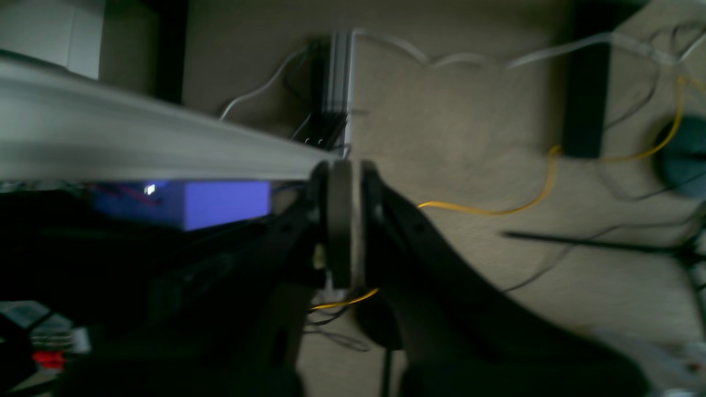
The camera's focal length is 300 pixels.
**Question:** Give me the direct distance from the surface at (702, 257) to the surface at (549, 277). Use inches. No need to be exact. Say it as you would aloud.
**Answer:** Fourteen inches.

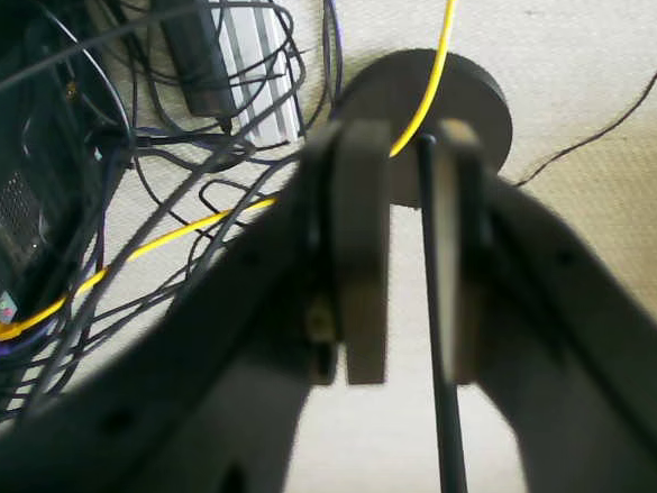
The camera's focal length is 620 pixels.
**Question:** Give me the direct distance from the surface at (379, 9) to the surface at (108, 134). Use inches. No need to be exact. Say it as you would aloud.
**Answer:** Twelve inches.

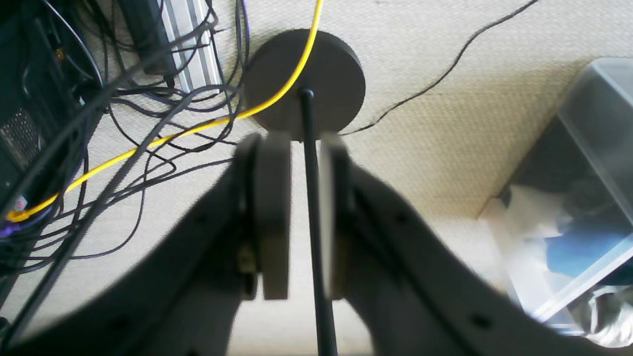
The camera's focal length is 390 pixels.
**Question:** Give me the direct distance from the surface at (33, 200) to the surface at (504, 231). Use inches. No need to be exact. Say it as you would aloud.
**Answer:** Thirty-seven inches.

